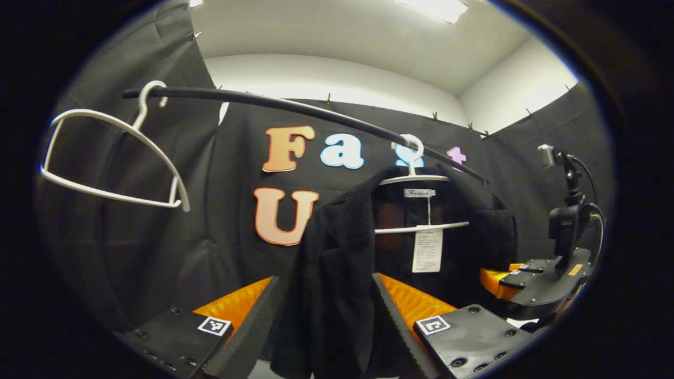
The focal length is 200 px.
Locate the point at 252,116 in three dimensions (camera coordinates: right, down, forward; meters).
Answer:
(-0.535, -0.531, 1.057)

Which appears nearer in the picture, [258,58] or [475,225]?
[475,225]

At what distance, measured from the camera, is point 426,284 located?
26.1 cm

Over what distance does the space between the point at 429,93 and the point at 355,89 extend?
3.425 ft

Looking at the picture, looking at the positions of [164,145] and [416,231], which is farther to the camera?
[164,145]

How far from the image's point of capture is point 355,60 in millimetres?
1799

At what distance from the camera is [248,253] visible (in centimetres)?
86.8

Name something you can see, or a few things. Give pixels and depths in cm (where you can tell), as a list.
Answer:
- jacket (332, 284): 25.8 cm
- empty white hanger (111, 152)

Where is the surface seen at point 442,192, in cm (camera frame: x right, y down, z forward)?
(18.3, 0.6, 29.8)

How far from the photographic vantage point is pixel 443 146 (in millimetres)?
1107

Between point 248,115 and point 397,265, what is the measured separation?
123.3 centimetres

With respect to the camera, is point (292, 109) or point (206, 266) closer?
point (292, 109)

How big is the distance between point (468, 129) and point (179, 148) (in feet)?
5.948

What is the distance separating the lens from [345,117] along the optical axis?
11.03 inches

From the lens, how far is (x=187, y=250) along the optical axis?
0.666 metres

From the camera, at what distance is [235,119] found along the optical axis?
3.398 feet

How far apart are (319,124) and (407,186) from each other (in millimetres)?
891

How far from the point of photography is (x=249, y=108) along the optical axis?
1072 millimetres
